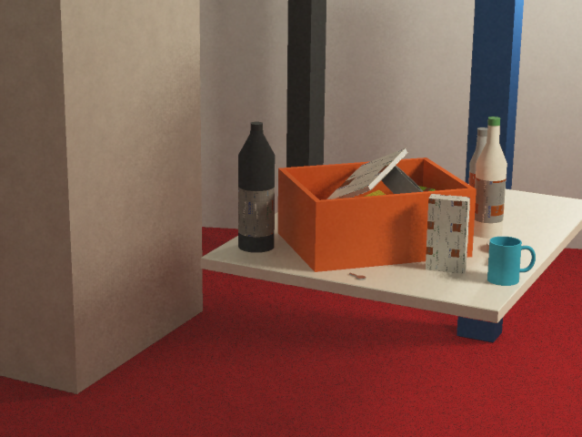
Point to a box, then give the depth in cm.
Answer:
(447, 233), 298.4 cm

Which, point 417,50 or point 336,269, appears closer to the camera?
point 336,269

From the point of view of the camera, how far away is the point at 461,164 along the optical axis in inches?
217.02

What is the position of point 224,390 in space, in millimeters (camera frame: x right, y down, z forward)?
(-216, 553, 4169)

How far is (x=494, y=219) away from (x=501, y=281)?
13.41 inches

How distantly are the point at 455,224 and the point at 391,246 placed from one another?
16.5 cm

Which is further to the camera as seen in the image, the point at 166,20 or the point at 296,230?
the point at 166,20

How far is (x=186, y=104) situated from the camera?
14.710ft

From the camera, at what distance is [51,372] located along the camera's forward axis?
4.146 m

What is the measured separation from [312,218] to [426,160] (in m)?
0.462

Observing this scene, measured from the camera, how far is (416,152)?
552.6 cm

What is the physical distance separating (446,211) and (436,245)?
8.6 centimetres

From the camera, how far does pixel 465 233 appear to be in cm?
297.4

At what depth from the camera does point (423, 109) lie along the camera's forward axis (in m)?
5.466

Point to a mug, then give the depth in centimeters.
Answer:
[506, 260], 291.1 centimeters

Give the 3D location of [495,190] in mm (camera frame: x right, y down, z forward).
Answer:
(508, -69, 3213)

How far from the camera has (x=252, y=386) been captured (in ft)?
13.773

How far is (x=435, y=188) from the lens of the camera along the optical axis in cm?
326.6

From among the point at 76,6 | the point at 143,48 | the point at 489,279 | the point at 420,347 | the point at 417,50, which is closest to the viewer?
the point at 489,279
